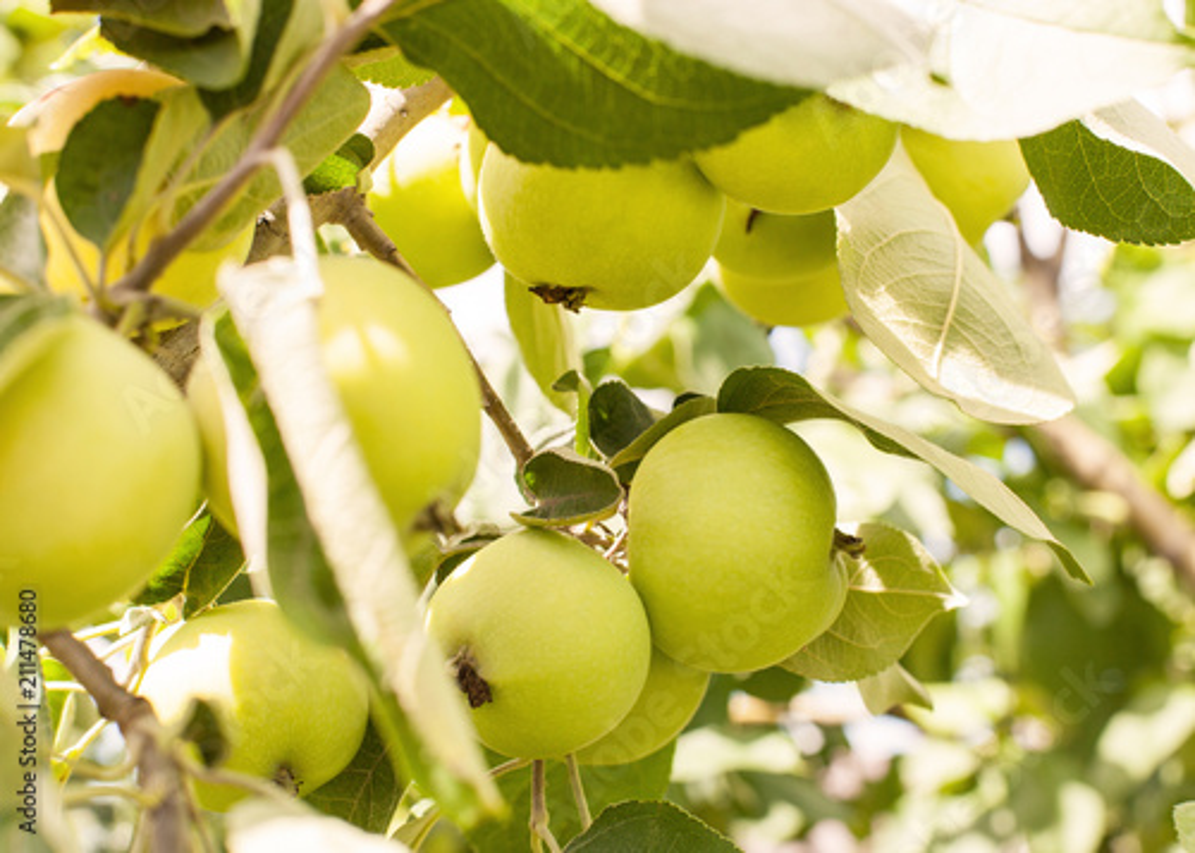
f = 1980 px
Let's figure out how wide the green apple @ [383, 390] is. Use mm. Tell me briefly.
Approximately 53 millimeters.

Width of the tree twig @ [135, 737] greater than 20 millimeters? Return a boolean.
False

Looking at the yellow-green apple @ [734, 543], how wide is it? Use mm. Tell me briefly.
roughly 54 millimeters

What's the overall length of the green leaf @ [357, 541]? Use mm. Tell me briefly.
Roughly 103 millimeters.

Looking at this photo, is the tree twig @ [135, 737] or the yellow-green apple @ [734, 543] farther from where the picture was taken? Answer in a sentence.
The yellow-green apple is further.

